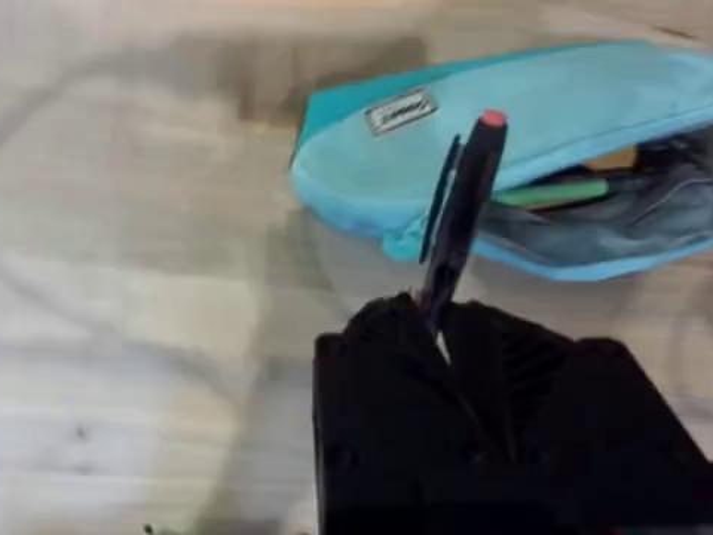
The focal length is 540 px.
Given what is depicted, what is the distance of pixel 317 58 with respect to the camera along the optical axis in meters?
0.301

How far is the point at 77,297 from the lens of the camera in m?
0.307

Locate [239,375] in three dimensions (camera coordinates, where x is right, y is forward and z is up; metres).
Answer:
(-0.075, 0.341, -0.069)

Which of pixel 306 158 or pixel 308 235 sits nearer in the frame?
pixel 306 158

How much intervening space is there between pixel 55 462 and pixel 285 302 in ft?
0.595

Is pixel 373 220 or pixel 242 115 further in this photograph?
pixel 242 115

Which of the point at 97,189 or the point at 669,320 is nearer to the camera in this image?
the point at 97,189

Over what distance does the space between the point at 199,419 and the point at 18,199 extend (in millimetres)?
171

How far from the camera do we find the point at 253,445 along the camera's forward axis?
1.165 feet

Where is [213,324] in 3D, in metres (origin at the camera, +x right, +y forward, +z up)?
(-0.089, 0.329, -0.035)

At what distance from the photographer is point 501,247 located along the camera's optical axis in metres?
0.256

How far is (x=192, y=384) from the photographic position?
336mm

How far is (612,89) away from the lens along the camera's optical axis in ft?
0.867

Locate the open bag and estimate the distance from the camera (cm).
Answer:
[535, 165], 24.1 cm

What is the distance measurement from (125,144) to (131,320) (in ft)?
0.341

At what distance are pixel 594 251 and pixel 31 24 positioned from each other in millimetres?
309

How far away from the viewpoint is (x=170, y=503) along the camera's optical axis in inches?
13.92

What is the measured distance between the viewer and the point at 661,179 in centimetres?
31.7
